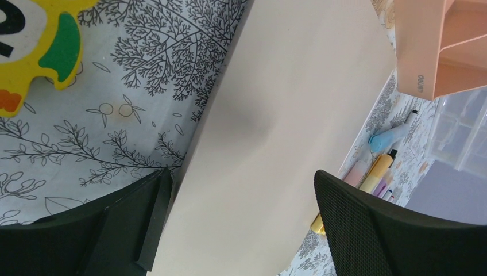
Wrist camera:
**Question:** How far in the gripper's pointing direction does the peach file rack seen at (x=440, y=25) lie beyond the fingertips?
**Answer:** 14.6cm in the pointing direction.

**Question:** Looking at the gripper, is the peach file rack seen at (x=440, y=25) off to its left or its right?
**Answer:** Right, judging by the image.

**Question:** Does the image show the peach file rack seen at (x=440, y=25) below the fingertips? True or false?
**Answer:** False.

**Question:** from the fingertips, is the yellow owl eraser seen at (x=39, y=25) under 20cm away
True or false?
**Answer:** True

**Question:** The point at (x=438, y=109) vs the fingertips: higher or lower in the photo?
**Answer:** In the photo, the point at (x=438, y=109) appears higher than the fingertips.

